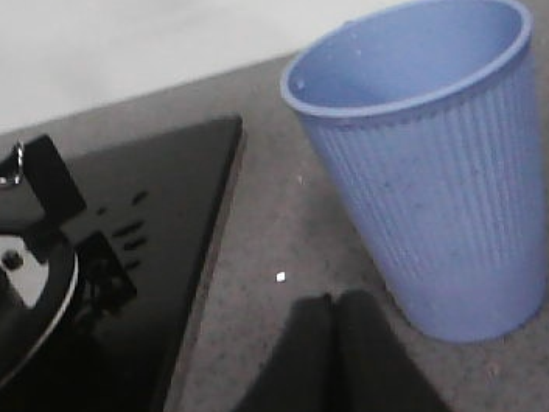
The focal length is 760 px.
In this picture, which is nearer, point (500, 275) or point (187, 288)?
point (500, 275)

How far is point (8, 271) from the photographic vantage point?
404 mm

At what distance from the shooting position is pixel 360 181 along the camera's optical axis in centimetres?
23.3

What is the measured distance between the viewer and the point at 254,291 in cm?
34.3

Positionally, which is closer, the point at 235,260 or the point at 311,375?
the point at 311,375

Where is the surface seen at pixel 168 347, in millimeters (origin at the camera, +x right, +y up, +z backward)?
(-43, -57, -325)

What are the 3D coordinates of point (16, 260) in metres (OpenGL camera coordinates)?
(-0.131, -0.027, -0.409)

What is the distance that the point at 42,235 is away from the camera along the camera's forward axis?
1.379 feet

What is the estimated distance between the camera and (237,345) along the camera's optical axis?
317mm

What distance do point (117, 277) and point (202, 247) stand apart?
4.3cm

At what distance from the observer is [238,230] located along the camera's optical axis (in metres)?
0.388

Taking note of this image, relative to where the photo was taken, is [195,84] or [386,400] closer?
[386,400]

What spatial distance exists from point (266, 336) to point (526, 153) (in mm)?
135

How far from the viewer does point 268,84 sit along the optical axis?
1.745 ft

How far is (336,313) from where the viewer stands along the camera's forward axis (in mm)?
111

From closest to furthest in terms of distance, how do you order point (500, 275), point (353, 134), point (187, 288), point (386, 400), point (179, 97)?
point (386, 400) → point (353, 134) → point (500, 275) → point (187, 288) → point (179, 97)

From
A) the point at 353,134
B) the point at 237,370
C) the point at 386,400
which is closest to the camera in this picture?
the point at 386,400

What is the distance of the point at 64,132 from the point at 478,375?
41.1 centimetres

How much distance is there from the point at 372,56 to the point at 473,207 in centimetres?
7.6

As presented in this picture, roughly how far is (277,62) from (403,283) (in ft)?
1.084

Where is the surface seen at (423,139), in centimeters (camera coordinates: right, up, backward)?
(4.2, 1.9, -21.3)

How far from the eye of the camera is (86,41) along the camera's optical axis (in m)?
0.585

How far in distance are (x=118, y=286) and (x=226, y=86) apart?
22.4 cm
